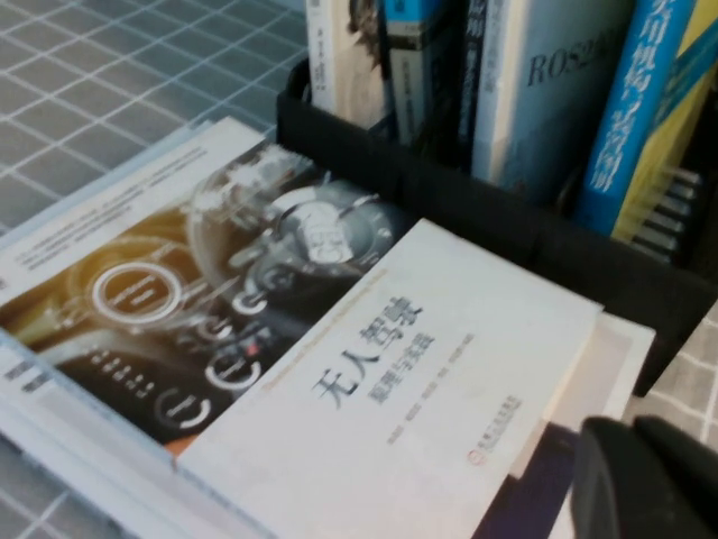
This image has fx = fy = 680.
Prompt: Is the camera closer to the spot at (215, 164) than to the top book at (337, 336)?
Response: No.

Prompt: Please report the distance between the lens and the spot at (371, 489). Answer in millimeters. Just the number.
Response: 261

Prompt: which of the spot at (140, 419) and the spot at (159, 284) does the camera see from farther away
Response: spot at (159, 284)

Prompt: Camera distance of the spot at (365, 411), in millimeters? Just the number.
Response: 284

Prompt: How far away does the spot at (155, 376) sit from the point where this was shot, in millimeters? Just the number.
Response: 282

